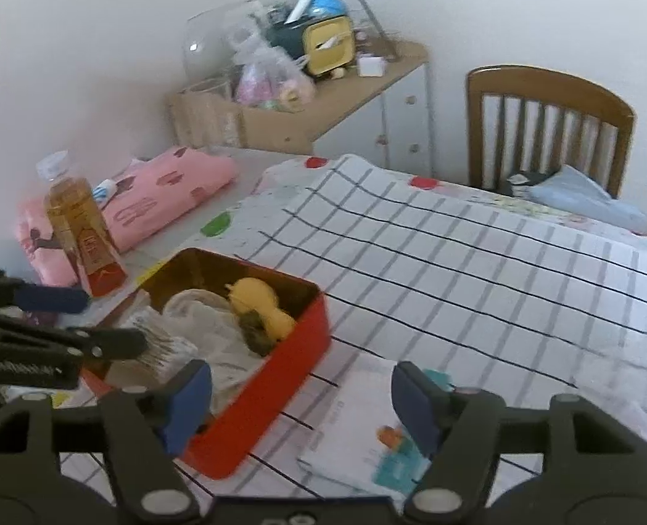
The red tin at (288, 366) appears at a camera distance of 14.7 inches.
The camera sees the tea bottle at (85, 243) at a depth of 19.7 inches.
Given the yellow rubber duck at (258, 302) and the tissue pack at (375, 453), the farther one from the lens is the yellow rubber duck.
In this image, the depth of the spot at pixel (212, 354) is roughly 14.7 inches.
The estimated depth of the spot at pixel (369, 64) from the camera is 39.7 inches.
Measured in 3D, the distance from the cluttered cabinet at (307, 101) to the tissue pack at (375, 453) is 29.6 inches.
